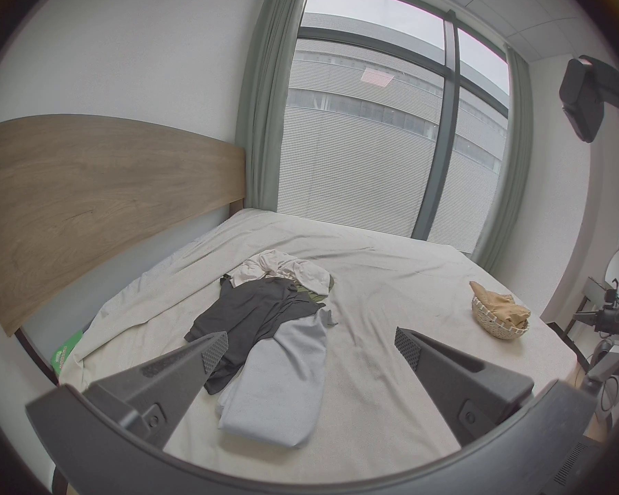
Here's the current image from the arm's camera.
Operator: How far away does pixel (334, 179) sit from the point where this was shot? Give it in millimetres.
Robot: 1413 mm from the camera.
Operator: At what distance from the camera does pixel (375, 366) appear? Give it in millimetres.
Robot: I'd estimate 353 mm.
Operator: Tell me the distance from the camera to pixel (346, 316). Give it in millimetres.
Robot: Roughly 494 mm.
Operator: Compare pixel (395, 291) with pixel (409, 215): which one is closer to the camera?
Robot: Pretty sure it's pixel (395, 291).
Operator: Is pixel (426, 292) less than 360 mm away from where the picture was taken? Yes or no?
Robot: no
